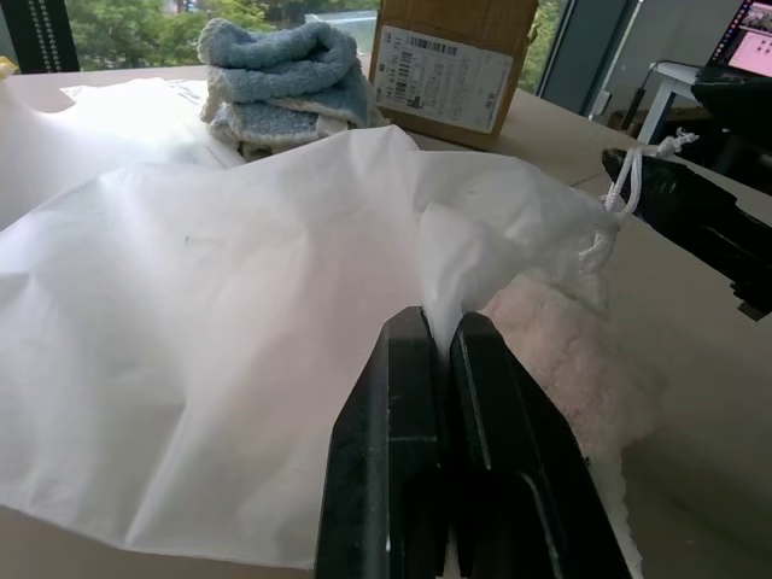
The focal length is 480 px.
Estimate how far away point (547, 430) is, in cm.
6.3
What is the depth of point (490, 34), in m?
0.41
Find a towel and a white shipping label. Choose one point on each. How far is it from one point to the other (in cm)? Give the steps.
Towel: at (285, 87), depth ~ 34.3 cm
White shipping label: at (430, 77), depth ~ 44.6 cm
Offset in the image plane ~ 12.6 cm
Depth offset = 44.6 - 34.3 = 10.3 cm
Total distance = sqrt(offset in the image plane**2 + depth offset**2) = sqrt(12.6**2 + 10.3**2) = 16.3 cm
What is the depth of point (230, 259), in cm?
13.0
